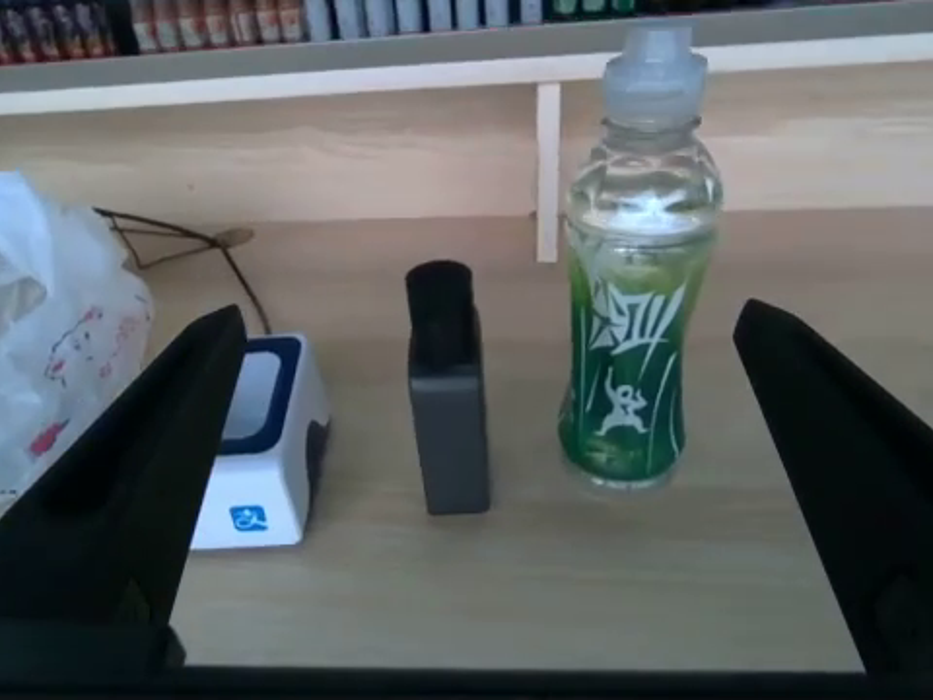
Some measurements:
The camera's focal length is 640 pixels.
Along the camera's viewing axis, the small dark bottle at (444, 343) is 29.7 centimetres out.
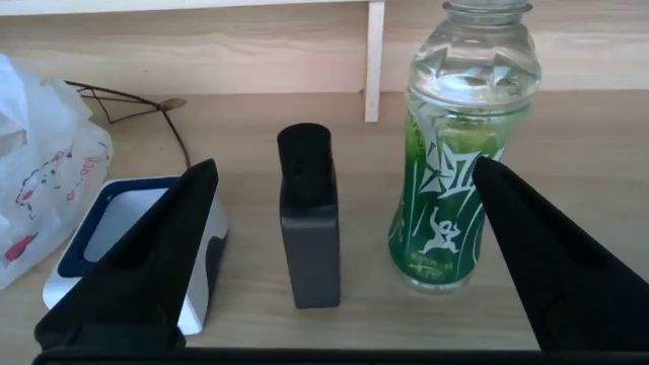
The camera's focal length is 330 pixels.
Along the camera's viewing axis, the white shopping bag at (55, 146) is 34.1 centimetres out.
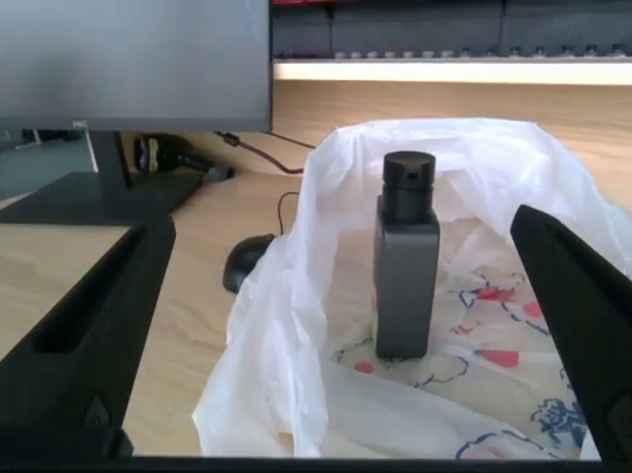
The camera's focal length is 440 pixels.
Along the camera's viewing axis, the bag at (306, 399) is 22.7 centimetres out.
